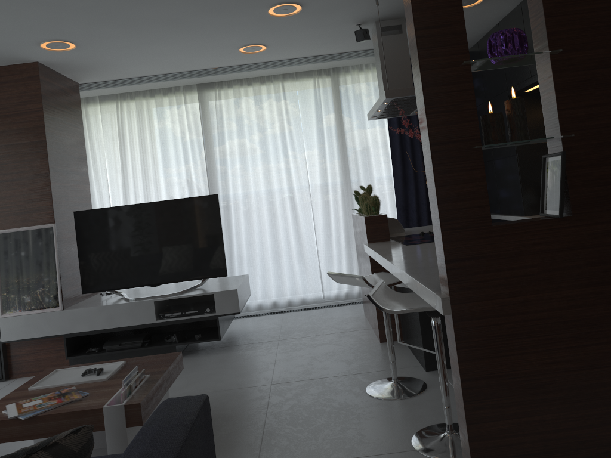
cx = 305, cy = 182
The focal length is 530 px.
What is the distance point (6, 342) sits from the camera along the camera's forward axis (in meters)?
4.21

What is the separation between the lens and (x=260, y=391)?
3273mm

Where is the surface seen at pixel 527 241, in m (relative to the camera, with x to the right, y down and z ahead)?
(0.75, 0.20, 1.79)

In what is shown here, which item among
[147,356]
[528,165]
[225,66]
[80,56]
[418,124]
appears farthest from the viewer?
[418,124]

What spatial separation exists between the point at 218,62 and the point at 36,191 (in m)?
1.96

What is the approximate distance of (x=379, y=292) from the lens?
2.41 metres

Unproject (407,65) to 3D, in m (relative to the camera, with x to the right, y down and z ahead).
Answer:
(0.84, -0.97, 4.37)

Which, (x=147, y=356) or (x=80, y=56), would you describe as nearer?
(x=147, y=356)

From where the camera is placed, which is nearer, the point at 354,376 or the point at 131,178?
the point at 354,376

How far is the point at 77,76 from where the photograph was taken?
4.92 meters

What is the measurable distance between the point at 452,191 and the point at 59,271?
3.60 m

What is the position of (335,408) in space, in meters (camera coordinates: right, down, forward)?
(0.16, 1.23, 2.86)

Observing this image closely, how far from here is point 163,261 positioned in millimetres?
4448

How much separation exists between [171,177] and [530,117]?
3713 mm

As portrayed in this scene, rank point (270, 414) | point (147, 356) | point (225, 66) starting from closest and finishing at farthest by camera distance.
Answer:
point (270, 414) → point (147, 356) → point (225, 66)

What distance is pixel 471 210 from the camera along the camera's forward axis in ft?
5.88

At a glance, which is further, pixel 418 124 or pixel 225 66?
pixel 418 124

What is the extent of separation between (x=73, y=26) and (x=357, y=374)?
306cm

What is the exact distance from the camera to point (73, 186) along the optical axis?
474 cm

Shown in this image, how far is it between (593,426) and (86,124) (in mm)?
5462

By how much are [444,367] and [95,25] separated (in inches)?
125

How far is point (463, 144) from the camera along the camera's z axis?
1802mm

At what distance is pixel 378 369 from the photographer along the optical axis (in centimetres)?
341
